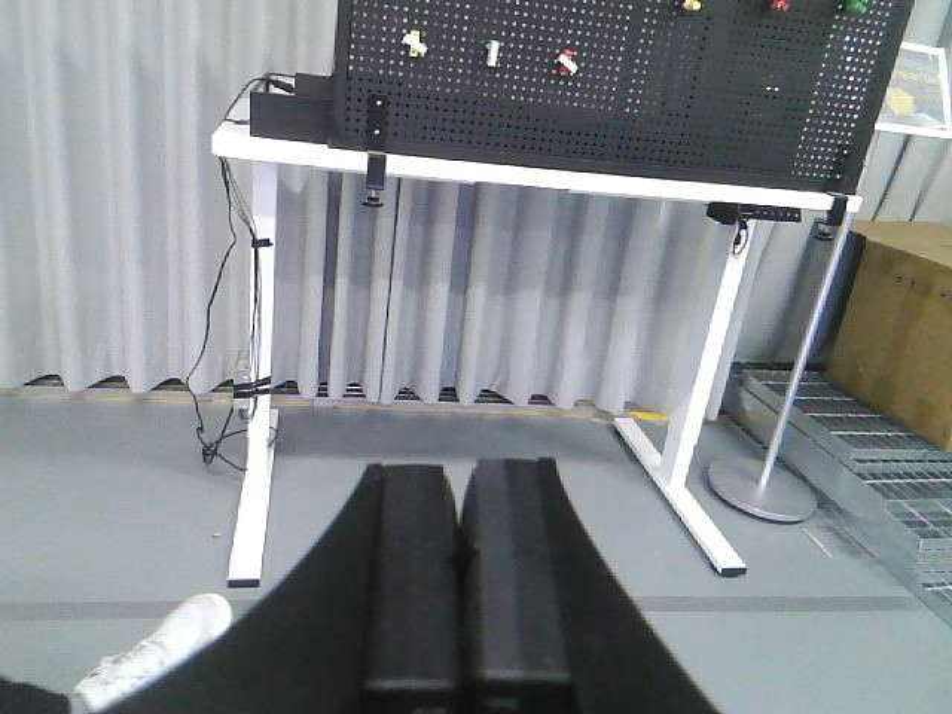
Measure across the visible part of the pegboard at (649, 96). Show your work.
Real size ≈ 98.0 cm
Edge pixels: (336, 96), (882, 96)
Apparent size = 882 - 336 = 546 px
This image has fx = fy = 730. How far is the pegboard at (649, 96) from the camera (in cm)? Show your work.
Distance from the camera = focal length · real size / apparent size = 730 · 98.0 / 546 = 131.0 cm
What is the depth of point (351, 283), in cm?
201.5
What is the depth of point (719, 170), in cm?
134.1
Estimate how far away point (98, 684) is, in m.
1.006
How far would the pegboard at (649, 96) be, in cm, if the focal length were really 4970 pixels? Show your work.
Distance from the camera = focal length · real size / apparent size = 4970 · 98.0 / 546 = 892.1 cm
